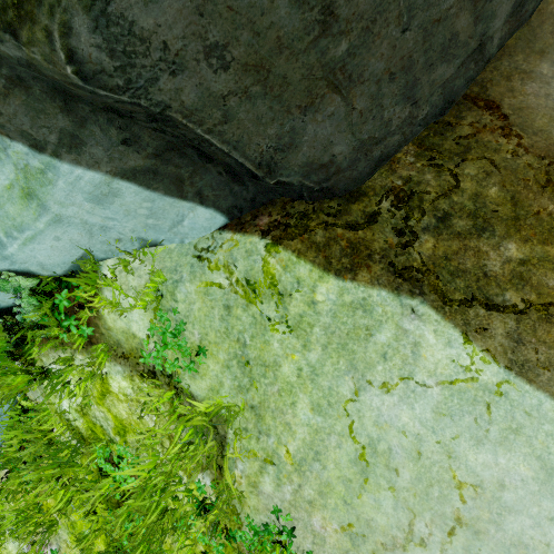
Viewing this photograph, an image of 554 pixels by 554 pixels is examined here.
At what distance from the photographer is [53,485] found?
143 inches

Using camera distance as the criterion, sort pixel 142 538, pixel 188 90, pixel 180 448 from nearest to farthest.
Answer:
pixel 188 90 < pixel 180 448 < pixel 142 538

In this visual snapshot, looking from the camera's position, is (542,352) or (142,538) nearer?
(542,352)

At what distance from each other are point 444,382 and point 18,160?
3369 millimetres

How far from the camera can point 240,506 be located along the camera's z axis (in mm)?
3019

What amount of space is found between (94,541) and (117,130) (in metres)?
4.23

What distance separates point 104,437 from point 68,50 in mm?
3526

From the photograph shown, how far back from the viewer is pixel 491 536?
2.50 meters

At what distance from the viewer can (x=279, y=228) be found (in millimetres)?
2847

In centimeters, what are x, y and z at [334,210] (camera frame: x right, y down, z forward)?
(44, -51, 278)

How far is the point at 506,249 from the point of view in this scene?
8.76 ft

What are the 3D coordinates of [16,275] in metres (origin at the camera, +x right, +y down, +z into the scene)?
(-2.21, -0.01, 2.91)

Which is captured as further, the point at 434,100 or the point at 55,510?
the point at 55,510

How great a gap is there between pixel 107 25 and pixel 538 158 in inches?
117

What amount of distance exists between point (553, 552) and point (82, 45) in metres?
3.97

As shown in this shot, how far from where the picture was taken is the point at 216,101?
1.91 metres

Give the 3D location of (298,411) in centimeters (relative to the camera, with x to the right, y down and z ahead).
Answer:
(17, 106, 282)

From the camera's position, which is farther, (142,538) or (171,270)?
(142,538)

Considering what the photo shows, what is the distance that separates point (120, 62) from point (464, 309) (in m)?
2.63

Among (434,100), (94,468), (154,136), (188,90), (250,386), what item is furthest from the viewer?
(94,468)

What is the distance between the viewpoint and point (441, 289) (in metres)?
2.68

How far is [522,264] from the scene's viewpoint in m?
2.66

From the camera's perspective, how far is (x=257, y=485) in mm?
2943
